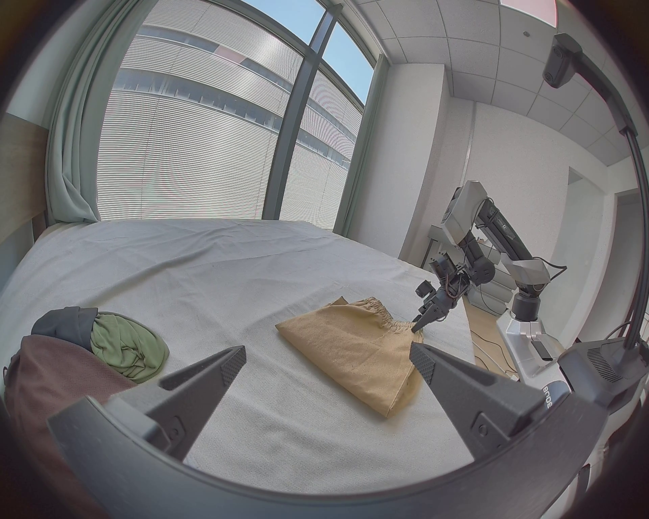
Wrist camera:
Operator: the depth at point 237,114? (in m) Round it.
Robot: Approx. 0.94 m
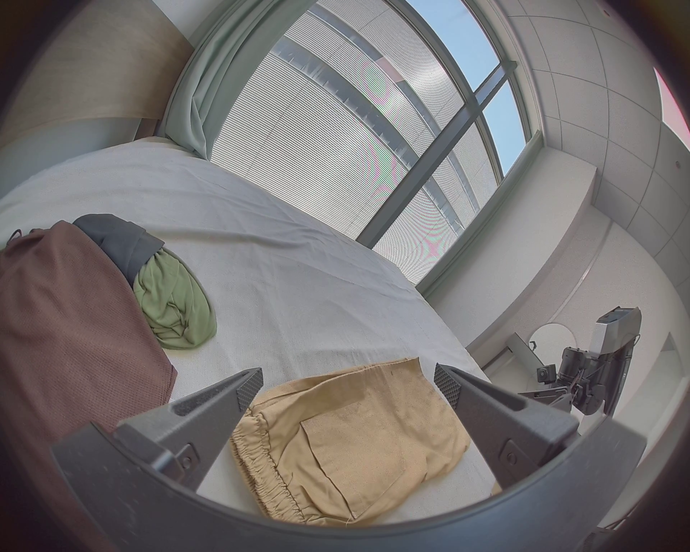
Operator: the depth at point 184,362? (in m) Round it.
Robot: Approx. 0.16 m
